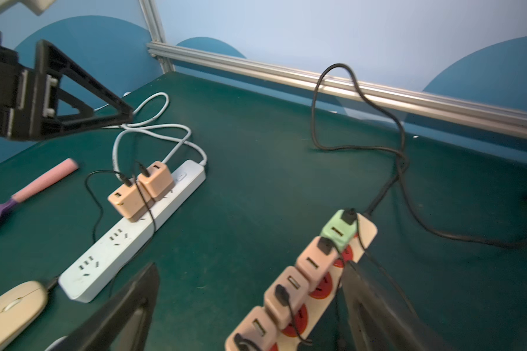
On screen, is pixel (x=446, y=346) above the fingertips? No.
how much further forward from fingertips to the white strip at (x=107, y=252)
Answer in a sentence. Moving straight along its axis, the tool tip reaches the level of the white strip at (x=107, y=252) after 128 millimeters.
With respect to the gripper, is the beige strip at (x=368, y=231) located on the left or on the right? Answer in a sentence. The lateral correction needed for the beige strip at (x=368, y=231) is to the right.
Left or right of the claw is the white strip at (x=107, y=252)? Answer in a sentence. With the gripper as reference, the white strip at (x=107, y=252) sits to the left.
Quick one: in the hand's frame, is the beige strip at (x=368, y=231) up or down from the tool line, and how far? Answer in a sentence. The gripper's vertical error to the beige strip at (x=368, y=231), expressed in its own frame, is 110 millimeters down.
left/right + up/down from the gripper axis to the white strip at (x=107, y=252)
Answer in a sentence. To line the gripper up with the white strip at (x=107, y=252) in its own frame, it should move 196 millimeters left and 133 millimeters down.
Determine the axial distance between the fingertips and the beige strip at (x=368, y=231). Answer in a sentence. The gripper's remaining advance to be level with the beige strip at (x=368, y=231) is 145 millimeters.
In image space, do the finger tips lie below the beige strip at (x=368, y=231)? Yes.
